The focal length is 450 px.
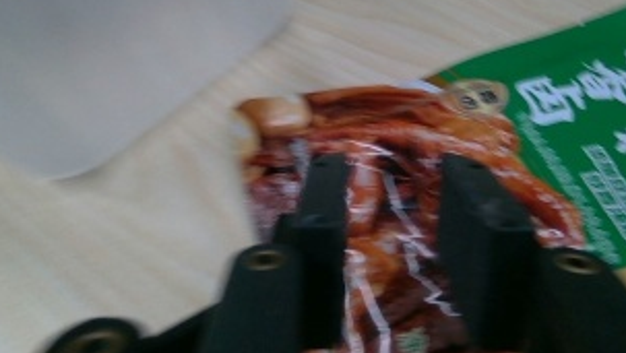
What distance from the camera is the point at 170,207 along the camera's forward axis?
0.558 ft

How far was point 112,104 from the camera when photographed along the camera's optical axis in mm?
159

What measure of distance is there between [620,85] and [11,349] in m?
0.241

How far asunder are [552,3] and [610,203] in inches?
4.40

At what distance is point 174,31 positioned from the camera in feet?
0.526

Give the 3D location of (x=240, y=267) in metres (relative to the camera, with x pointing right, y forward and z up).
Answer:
(-0.011, 0.068, -0.013)

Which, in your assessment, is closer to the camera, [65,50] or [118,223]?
[65,50]

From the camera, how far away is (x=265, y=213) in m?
0.159

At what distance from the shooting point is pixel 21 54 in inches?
4.82

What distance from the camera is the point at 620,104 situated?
17.0 centimetres

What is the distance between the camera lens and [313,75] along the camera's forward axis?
196 millimetres

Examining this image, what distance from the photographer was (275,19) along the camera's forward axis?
0.202m

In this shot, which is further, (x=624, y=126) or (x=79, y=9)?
(x=624, y=126)

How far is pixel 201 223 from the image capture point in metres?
0.166

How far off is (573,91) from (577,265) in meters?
0.136

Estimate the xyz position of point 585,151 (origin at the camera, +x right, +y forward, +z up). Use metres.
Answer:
(0.104, 0.163, 0.009)

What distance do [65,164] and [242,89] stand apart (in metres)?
0.072

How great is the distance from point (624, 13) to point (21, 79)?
0.781 ft

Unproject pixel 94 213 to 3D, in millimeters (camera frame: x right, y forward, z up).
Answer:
(-79, 171, -13)

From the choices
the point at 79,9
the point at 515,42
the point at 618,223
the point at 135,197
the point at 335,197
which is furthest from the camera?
the point at 515,42

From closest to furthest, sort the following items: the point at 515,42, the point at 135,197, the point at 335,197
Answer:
the point at 335,197 < the point at 135,197 < the point at 515,42

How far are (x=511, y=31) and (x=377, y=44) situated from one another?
0.210 feet
